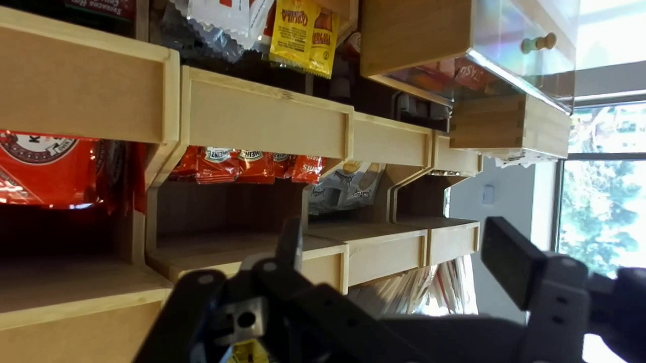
How far does the camera sit from the spot at pixel x=528, y=346?
[A] 75 mm [B] 35 mm
Answer:
A
From the camera's point of view, which is nearer: the spot at pixel x=22, y=45 or the spot at pixel x=141, y=80?
[A] the spot at pixel x=22, y=45 [B] the spot at pixel x=141, y=80
Answer:
A
Which has the larger depth value, the spot at pixel x=526, y=185 or the spot at pixel x=16, y=113?
[A] the spot at pixel x=526, y=185 [B] the spot at pixel x=16, y=113
Answer:
A
Checking: how far is the spot at pixel x=261, y=276 from my camera right now?
[A] 241 mm [B] 113 mm
Answer:
B
What's the distance to the spot at pixel x=450, y=61 from the camera position?
[A] 162 mm [B] 337 mm
Answer:
B
Tell me the distance between the spot at pixel x=526, y=185 and the spot at pixel x=261, y=276.
[A] 4633 mm [B] 2241 mm [C] 1084 mm
Answer:
B
